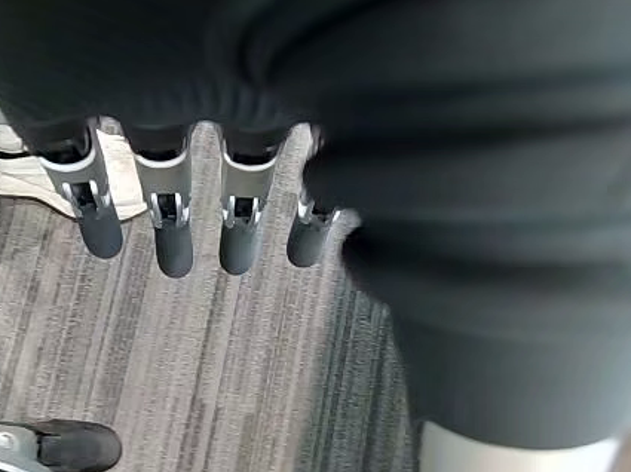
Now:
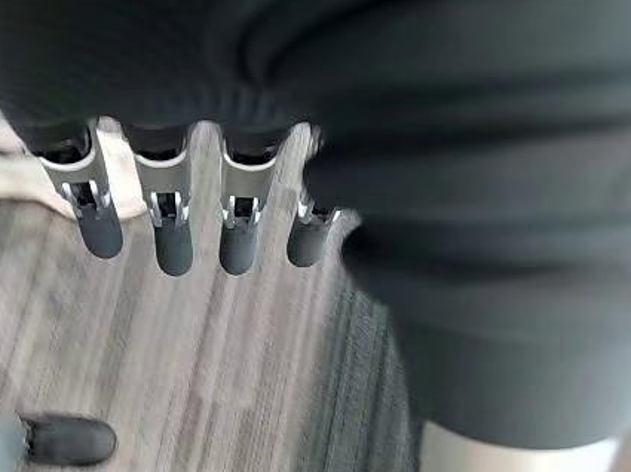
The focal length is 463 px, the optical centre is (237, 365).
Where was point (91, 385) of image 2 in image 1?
[94, 389]
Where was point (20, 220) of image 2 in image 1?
[20, 220]
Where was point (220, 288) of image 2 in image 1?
[221, 290]
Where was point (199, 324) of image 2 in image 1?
[203, 327]
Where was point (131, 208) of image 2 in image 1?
[131, 209]
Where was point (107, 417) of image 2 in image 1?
[112, 423]
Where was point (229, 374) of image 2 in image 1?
[233, 378]
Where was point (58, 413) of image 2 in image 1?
[63, 419]
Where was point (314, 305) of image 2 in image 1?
[317, 309]
